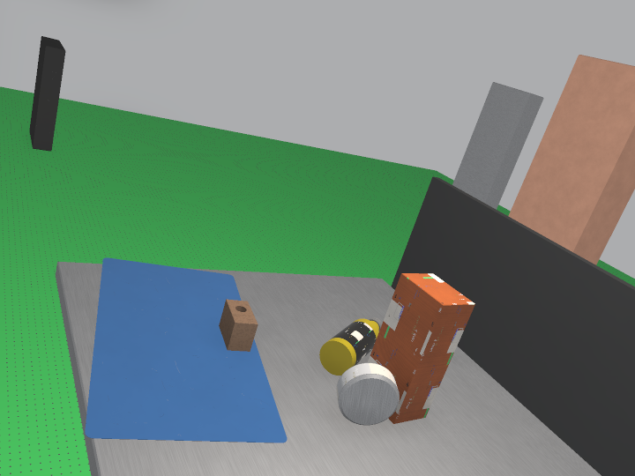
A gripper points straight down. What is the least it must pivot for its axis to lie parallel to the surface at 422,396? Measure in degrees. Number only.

0

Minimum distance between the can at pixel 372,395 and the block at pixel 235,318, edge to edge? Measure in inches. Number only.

6.1

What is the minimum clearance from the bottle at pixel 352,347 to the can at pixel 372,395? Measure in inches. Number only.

2.6

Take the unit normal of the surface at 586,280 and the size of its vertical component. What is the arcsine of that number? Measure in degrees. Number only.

0

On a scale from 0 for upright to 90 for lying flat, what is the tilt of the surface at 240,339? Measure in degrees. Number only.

0

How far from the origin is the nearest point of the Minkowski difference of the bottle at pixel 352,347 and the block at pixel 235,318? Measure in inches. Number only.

4.2

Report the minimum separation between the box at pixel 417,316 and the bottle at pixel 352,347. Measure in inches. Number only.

0.7

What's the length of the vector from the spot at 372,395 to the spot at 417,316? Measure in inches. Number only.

4.9

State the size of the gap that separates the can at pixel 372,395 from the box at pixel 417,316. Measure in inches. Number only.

0.2

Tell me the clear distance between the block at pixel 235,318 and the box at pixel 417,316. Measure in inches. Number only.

7.0

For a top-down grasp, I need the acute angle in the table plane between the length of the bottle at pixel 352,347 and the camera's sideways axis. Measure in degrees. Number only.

62

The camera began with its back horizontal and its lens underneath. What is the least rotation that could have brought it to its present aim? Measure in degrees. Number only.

71

